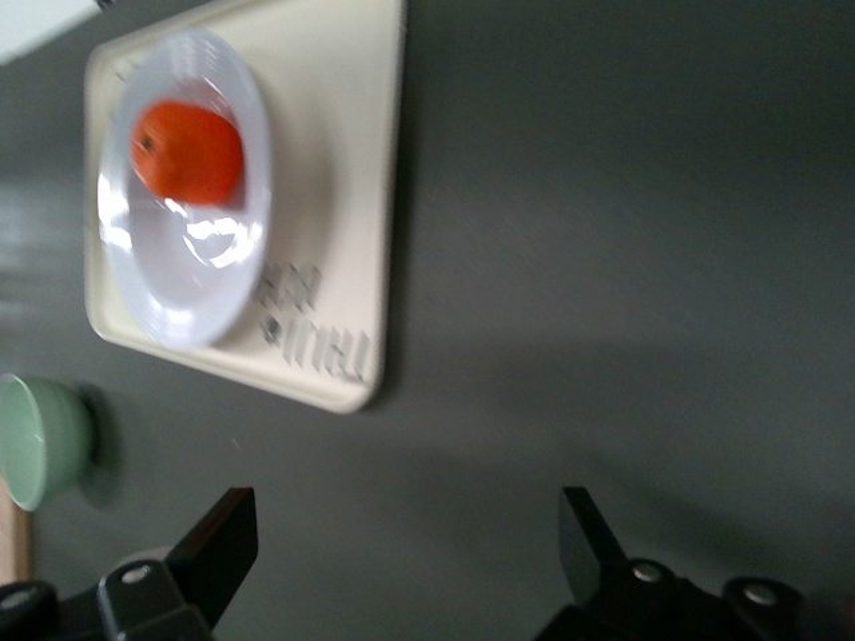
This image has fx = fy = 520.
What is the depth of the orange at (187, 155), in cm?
35.2
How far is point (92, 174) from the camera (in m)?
0.504
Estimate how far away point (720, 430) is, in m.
0.209
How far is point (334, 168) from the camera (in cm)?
32.4
